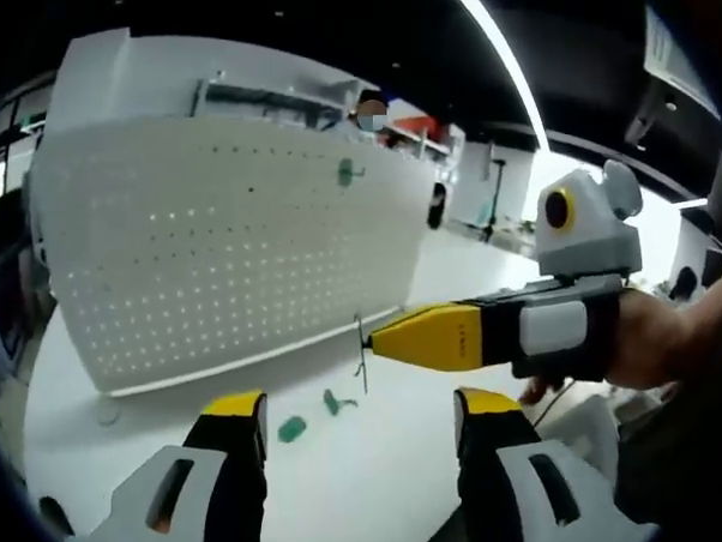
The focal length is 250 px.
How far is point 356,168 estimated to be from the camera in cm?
39.9

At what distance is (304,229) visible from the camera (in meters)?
0.376

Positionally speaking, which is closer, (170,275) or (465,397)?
(465,397)

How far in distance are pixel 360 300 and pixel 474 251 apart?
1.207 metres

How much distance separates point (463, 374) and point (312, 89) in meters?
3.278

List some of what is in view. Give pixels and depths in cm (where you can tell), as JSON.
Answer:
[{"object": "large white pegboard", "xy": [222, 245], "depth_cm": 29.5}, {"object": "thin wire hook", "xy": [360, 348]}, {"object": "loose green plate", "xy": [292, 429], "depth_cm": 27.8}, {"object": "table", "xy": [366, 485], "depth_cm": 22.4}]

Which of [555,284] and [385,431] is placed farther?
[385,431]

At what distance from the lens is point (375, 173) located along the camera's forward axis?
43.0 centimetres

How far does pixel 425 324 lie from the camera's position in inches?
3.87

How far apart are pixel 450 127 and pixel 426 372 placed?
509.3 cm

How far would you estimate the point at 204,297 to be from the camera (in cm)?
29.9

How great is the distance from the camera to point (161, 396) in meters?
0.261

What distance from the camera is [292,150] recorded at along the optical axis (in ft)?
1.019

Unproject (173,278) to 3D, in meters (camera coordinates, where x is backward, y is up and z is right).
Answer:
(-0.259, -0.009, -0.237)

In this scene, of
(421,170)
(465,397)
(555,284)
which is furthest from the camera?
(421,170)

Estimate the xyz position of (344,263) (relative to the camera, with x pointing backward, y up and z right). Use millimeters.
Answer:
(-462, 14, -29)

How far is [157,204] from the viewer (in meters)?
0.215

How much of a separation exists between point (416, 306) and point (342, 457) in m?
0.483
